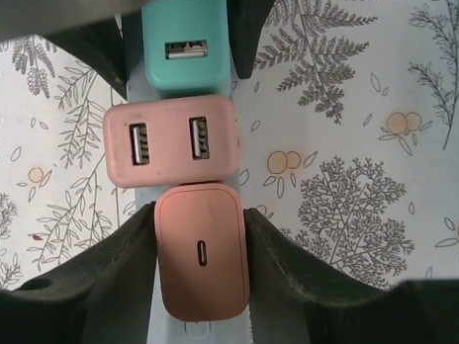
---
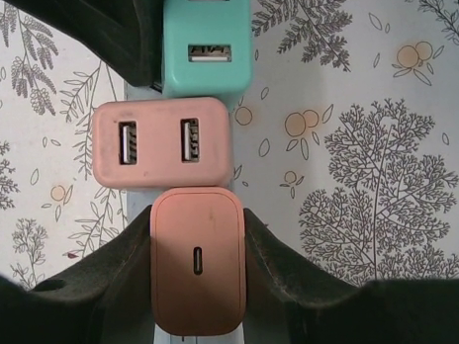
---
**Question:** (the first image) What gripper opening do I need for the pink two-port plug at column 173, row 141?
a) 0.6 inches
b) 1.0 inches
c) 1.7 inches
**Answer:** b

